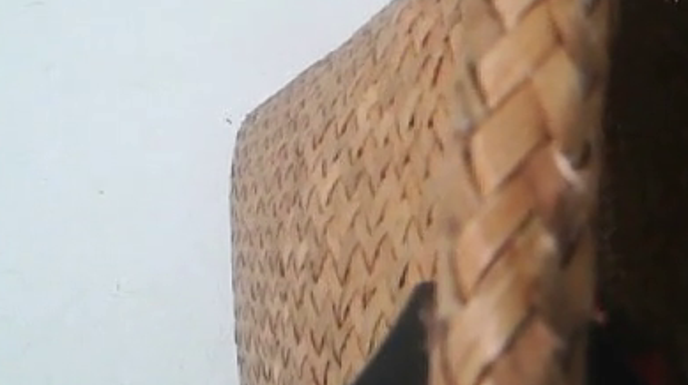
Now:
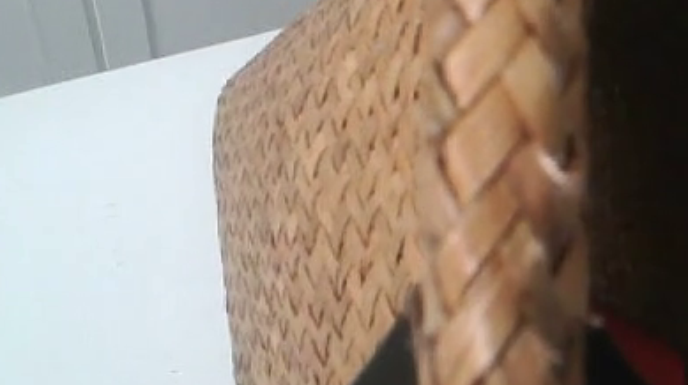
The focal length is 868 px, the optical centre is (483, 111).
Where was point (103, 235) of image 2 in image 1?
[35, 42]
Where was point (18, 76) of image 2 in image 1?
out of view
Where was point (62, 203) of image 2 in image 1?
out of view
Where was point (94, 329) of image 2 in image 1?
[18, 142]
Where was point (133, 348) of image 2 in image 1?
[60, 168]
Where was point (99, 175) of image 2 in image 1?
out of view
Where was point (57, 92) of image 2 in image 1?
out of view
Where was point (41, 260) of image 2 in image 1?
out of view
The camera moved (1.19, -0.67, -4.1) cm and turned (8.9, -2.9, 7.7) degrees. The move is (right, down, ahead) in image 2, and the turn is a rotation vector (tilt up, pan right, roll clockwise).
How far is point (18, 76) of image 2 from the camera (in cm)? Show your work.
Match in image 1: out of view, so can't triangulate
Depth ~ 64.9 cm
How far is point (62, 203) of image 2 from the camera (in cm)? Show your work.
Match in image 1: out of view, so can't triangulate
Depth ~ 56.3 cm
